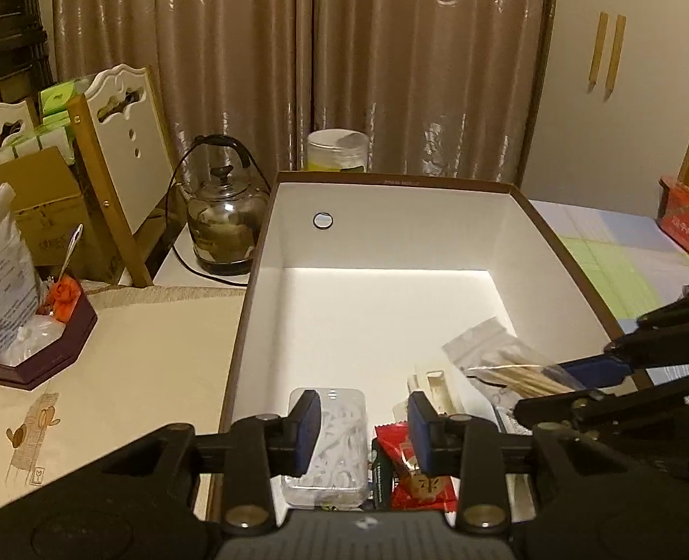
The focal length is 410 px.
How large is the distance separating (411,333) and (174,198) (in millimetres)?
994

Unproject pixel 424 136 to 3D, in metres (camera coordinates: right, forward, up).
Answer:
(0.297, 1.454, 0.547)

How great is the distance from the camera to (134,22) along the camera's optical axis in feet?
3.691

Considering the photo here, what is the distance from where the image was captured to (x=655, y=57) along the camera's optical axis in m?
0.616

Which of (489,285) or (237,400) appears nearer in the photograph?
(237,400)

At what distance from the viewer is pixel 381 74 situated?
4.277ft

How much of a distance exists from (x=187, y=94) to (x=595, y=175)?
137.5 centimetres

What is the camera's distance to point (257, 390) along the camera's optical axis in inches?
10.14

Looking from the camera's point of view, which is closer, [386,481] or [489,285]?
[386,481]

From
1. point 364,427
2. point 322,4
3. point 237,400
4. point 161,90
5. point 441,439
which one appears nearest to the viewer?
point 441,439

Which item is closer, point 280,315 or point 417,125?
point 280,315

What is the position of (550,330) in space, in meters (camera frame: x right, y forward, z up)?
(0.178, 0.317, -0.042)

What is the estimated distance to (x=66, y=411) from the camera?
580mm

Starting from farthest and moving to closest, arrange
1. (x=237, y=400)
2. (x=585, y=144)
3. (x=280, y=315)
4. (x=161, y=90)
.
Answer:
(x=161, y=90)
(x=585, y=144)
(x=280, y=315)
(x=237, y=400)

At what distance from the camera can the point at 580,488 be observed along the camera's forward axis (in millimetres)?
57

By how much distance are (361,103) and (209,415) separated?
1.186 meters

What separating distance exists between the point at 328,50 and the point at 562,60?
0.785 m

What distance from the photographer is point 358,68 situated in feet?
4.281

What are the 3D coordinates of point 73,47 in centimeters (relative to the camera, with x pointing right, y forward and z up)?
(-111.4, 116.5, 96.1)

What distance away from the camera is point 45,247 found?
2.625ft

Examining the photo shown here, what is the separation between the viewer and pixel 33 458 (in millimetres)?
494

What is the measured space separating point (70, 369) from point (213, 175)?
0.554 m

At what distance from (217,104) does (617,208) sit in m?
1.328
